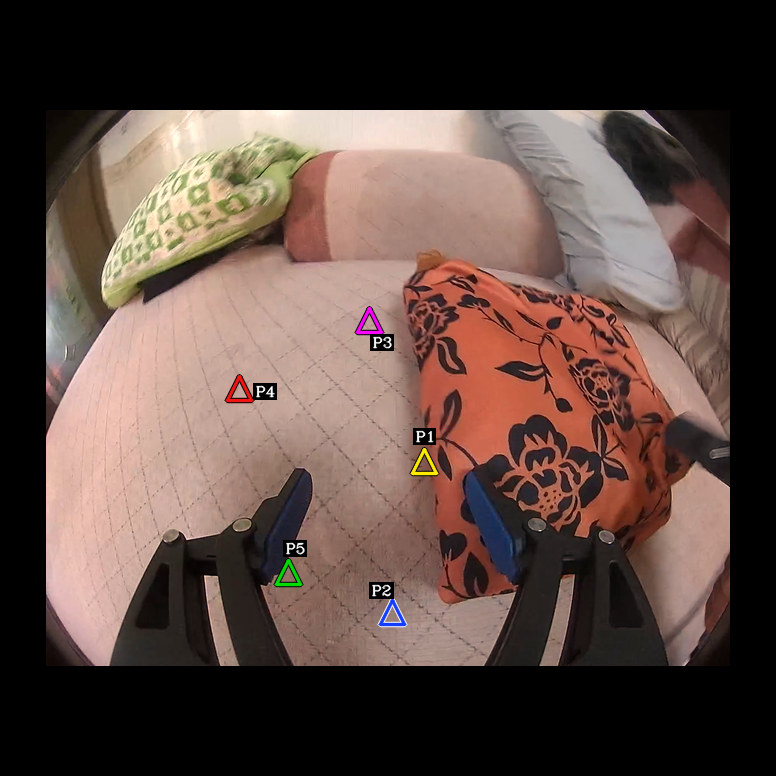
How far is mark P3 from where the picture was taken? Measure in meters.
0.286
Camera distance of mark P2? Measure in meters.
0.122
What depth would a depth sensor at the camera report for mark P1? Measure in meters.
0.189
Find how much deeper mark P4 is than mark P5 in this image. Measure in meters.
0.091
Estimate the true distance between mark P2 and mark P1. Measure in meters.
0.110
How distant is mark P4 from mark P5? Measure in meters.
0.173
